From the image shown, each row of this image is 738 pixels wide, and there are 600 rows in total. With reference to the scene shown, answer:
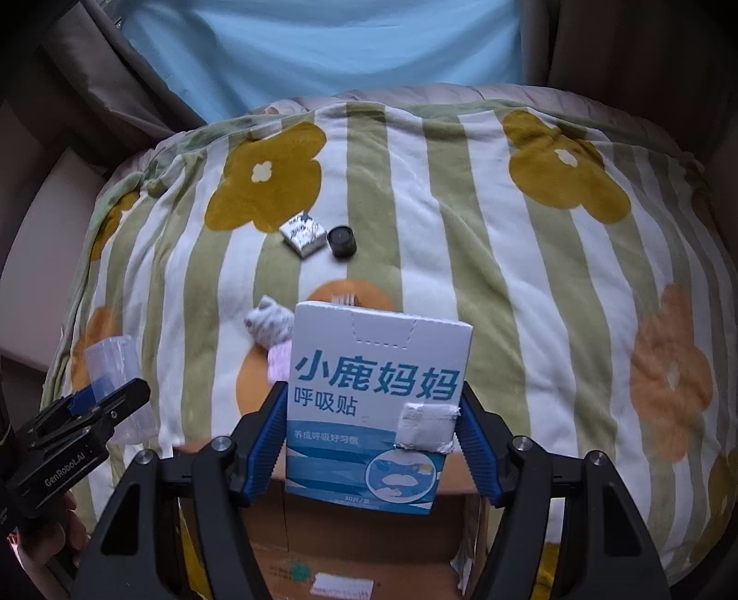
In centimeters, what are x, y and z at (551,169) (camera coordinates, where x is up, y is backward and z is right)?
(24.4, -35.1, 30.3)

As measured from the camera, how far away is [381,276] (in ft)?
1.195

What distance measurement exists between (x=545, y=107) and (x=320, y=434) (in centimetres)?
71.7

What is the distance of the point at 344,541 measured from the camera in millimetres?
266

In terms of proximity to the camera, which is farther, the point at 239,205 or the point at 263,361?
the point at 239,205

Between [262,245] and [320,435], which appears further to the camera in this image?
[262,245]

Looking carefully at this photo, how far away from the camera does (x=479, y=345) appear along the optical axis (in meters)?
0.307

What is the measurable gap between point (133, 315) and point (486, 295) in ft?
1.948

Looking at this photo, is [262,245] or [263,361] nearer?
[263,361]

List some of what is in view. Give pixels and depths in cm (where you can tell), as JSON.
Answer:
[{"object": "small patterned box", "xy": [303, 233], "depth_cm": 38.1}, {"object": "cardboard box", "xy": [369, 544], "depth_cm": 26.0}, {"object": "black cylinder", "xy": [342, 242], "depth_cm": 36.4}, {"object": "clear box", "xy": [115, 361]}, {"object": "rolled white sock", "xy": [270, 323], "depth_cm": 33.4}]

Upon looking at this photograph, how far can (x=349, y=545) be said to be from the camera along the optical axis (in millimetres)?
263

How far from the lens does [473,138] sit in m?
0.406

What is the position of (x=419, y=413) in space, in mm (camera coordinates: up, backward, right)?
(-35, -96, 18)

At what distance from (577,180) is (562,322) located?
0.874 feet

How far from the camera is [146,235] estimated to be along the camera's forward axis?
1.375 ft

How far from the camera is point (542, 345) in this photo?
0.932 ft

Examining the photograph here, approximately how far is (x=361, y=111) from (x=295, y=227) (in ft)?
0.967

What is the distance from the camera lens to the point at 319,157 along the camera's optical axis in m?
0.435
